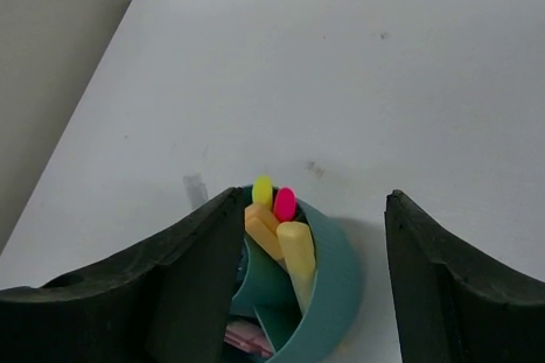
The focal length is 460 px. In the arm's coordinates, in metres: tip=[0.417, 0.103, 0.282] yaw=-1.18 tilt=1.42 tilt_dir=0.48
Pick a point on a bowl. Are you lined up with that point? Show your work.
Bowl: at (333, 294)
Where the gripper would land if lowered straight down: (494, 316)
Error right in the picture: about -0.103 m
Error up in the picture: about 0.014 m
Picture right, in the arm's axes = (cos(yaw), sin(yaw)) = (cos(-1.18), sin(-1.18)) = (0.381, -0.925)
Picture up, in the arm's axes = (-sin(yaw), cos(yaw)) = (0.925, 0.381)
Move = error right * picture right + error up * picture up = -0.103 * (0.381, -0.925) + 0.014 * (0.925, 0.381) = (-0.026, 0.101) m
New position = tip + move = (0.417, 0.103) + (-0.026, 0.101) = (0.391, 0.204) m
Length of the move = sqrt((-0.026)^2 + 0.101^2) = 0.104 m
Lined up (within 0.02 m)? 0.104 >= 0.02, so no
